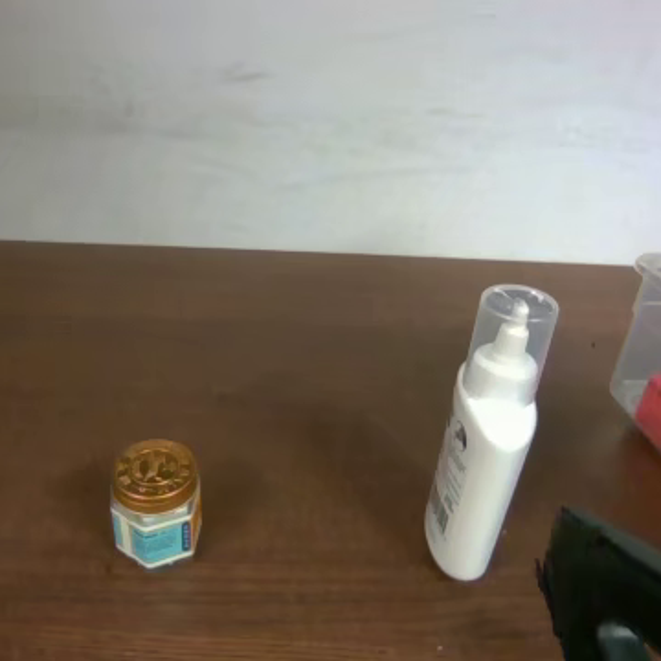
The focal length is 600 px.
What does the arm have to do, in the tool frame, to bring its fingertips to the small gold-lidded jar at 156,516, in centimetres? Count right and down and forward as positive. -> -4.7, +11.9, +13.2
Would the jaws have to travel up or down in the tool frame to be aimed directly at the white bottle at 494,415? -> down
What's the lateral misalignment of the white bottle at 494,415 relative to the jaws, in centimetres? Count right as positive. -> +9.3
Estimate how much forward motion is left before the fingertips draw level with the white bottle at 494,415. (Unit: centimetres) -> 12.9
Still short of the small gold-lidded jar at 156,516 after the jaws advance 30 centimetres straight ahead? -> no
